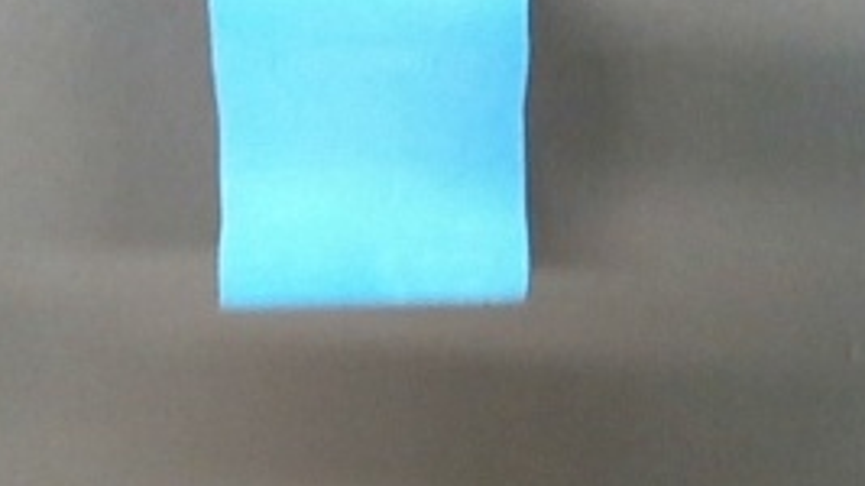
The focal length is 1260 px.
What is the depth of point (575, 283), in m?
0.286
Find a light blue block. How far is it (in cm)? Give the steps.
Position in the image: (370, 85)
Opposite edges: (222, 142), (523, 133)
Size in the image = √((523 - 222)² + (142 - 133)²) = 301 px
True size ≈ 5.5 cm
Depth = focal length × true size / size in the image = 1260 × 5.5 / 301 = 23.0 cm
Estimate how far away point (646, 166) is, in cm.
28.3
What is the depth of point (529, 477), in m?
0.292
